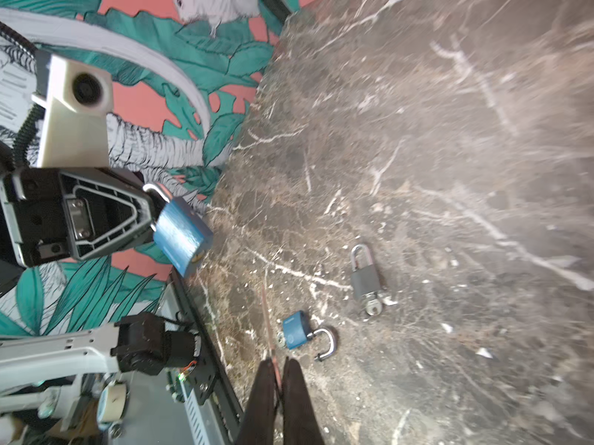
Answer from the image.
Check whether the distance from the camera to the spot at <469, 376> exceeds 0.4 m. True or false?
false

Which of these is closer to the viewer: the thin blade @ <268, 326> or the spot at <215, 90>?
thin blade @ <268, 326>

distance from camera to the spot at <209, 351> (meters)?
0.457

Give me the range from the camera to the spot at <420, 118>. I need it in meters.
0.311

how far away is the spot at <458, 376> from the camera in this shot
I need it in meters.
0.212

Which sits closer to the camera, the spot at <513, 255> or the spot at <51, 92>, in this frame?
spot at <51, 92>

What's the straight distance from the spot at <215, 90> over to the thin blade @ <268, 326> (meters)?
0.591

